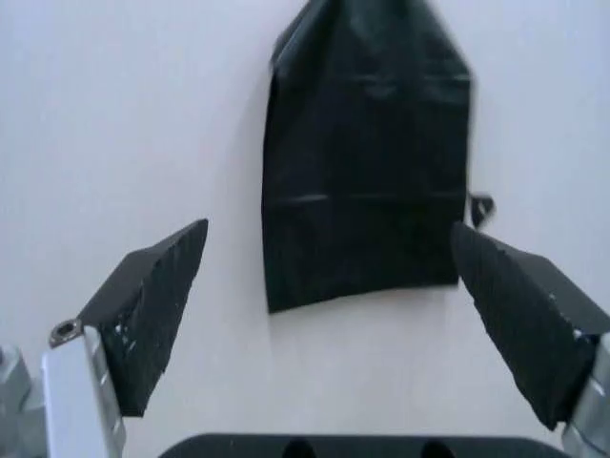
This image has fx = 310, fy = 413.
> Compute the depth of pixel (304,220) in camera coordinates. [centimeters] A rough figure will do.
41
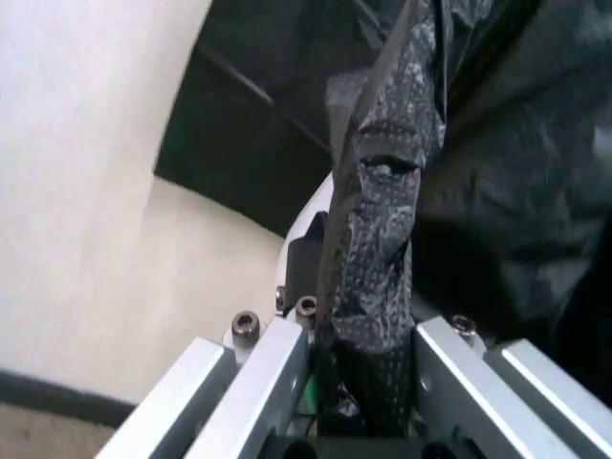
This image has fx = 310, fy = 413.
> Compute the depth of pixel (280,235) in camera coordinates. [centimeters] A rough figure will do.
43
